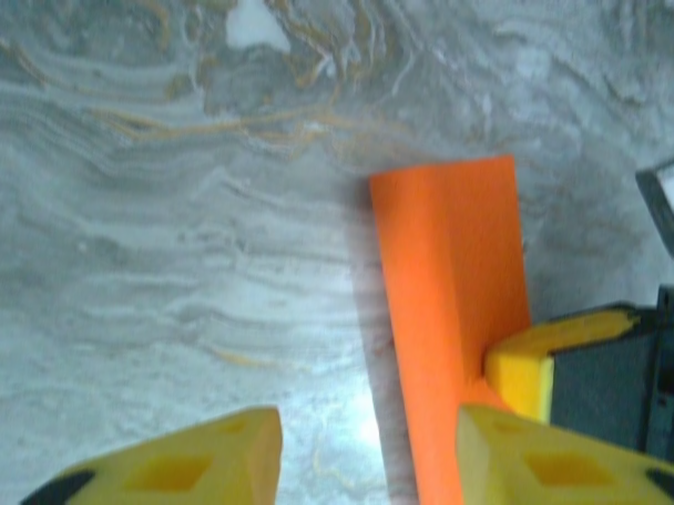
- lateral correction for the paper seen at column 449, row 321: right
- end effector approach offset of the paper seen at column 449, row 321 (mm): 94
